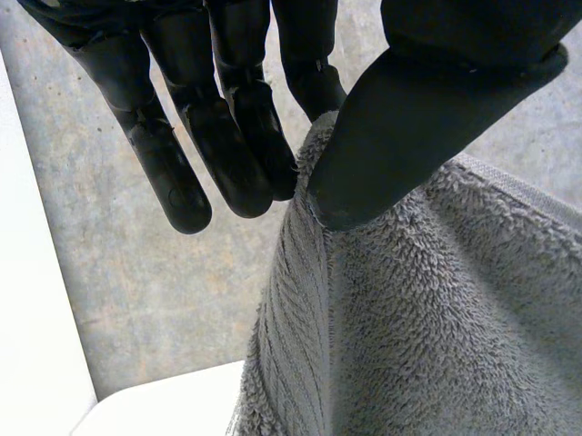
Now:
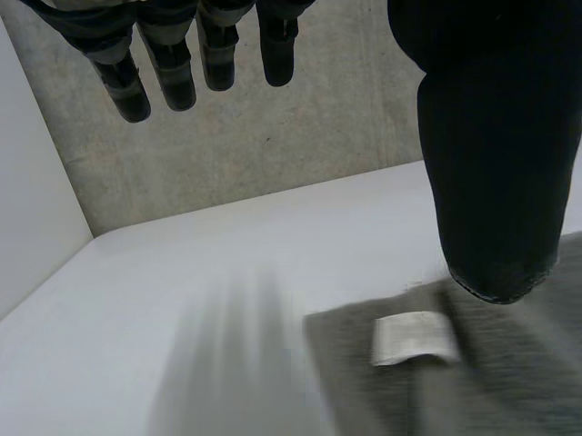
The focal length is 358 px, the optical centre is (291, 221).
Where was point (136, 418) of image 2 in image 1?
out of view
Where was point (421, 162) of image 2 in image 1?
hidden
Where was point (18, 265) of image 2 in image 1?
out of view
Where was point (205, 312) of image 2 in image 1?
out of view
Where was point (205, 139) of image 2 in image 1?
[214, 300]
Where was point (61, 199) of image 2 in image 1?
[70, 366]
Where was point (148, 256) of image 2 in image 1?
out of view
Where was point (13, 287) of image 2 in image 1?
out of view
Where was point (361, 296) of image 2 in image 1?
out of view
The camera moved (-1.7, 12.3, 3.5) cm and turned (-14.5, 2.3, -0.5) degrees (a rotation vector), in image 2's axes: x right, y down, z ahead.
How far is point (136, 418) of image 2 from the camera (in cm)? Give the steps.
Same point in image 1: out of view, so can't triangulate
Depth ≈ 23.4 cm
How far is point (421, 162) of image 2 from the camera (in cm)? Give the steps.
Same point in image 1: hidden, so can't triangulate
Depth ≈ 68.4 cm
